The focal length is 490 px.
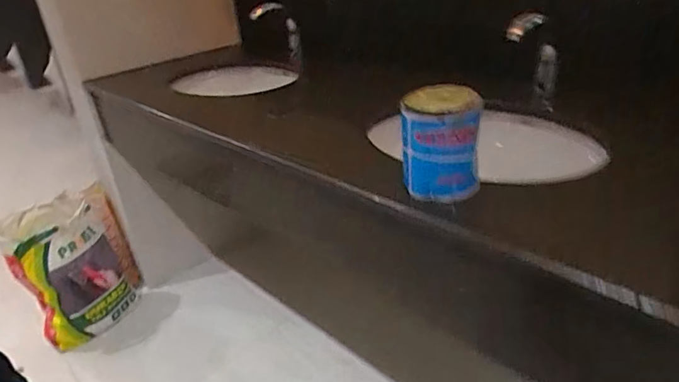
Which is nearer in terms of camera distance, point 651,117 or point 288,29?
point 651,117

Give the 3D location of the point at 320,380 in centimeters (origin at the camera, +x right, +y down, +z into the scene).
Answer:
(-5.6, 57.5, 149.6)

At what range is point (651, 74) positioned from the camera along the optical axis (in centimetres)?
94.3

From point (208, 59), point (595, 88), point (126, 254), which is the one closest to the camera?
point (595, 88)

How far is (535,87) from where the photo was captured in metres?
1.01

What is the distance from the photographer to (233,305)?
1.85 m

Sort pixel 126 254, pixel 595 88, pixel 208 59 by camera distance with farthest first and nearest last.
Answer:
1. pixel 126 254
2. pixel 208 59
3. pixel 595 88

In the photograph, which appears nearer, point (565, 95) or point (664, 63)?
point (664, 63)

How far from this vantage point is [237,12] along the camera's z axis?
1.51 meters

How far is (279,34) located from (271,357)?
1.03 m

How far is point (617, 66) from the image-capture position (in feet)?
3.10

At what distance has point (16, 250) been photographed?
1502 mm

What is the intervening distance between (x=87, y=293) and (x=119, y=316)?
0.20 meters

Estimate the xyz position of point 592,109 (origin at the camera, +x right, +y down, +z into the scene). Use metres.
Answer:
(0.547, -0.175, 1.066)

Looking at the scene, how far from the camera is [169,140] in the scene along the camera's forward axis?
1213 mm

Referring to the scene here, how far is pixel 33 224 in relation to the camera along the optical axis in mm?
1497

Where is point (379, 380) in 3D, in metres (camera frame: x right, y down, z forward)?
(0.120, 0.568, 1.478)

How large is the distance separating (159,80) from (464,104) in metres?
1.01

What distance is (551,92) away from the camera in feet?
3.34

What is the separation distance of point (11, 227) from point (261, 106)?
2.757 ft

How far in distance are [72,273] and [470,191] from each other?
4.533ft

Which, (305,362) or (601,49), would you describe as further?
(305,362)

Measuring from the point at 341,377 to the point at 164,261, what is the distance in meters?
0.94
